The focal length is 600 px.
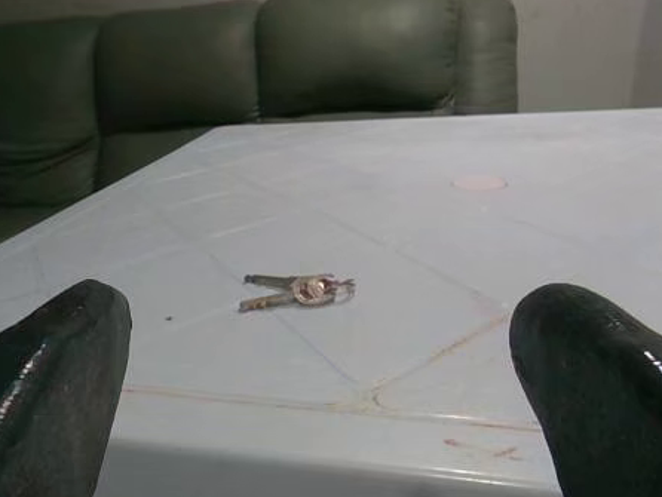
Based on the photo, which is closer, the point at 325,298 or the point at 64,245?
the point at 325,298

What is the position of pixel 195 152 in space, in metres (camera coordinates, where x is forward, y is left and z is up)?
(0.786, 0.179, 0.126)

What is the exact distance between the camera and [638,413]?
0.237ft

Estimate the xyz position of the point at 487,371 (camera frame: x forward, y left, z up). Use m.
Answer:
(0.277, -0.070, -0.056)

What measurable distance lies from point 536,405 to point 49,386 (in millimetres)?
74

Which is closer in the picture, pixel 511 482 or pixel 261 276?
pixel 511 482

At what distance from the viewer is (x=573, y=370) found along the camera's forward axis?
3.41 inches

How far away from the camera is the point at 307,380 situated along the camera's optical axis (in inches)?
10.77

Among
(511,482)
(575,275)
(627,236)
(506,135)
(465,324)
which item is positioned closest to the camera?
(511,482)

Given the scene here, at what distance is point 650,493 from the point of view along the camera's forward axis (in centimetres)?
7.0

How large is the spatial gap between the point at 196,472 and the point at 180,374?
0.06m

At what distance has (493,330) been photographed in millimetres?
313

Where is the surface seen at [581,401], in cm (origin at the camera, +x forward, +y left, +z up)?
(8.4, -3.4, -2.1)

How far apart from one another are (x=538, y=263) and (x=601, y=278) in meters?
0.04

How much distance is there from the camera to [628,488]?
7.4cm

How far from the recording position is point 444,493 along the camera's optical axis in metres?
0.21

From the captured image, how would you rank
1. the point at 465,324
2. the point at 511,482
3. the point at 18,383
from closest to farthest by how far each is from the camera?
1. the point at 18,383
2. the point at 511,482
3. the point at 465,324

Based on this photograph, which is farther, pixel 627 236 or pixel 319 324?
pixel 627 236

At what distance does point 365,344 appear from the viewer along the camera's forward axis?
11.90 inches

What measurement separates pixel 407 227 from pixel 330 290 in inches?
5.02

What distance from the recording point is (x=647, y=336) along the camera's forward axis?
0.259 ft

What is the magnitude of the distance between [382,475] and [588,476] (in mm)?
144

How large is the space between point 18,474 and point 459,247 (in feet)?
1.27
